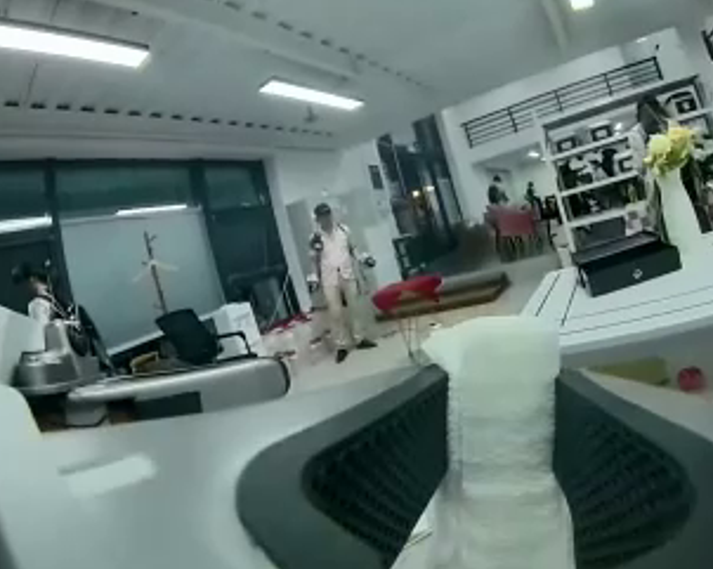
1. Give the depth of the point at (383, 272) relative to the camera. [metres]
5.28 meters
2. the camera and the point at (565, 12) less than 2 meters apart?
No
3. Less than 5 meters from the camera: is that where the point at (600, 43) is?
Yes
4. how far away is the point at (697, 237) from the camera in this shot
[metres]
0.64 meters
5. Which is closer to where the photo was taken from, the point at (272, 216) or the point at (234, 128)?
The point at (234, 128)
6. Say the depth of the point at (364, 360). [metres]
3.75 meters
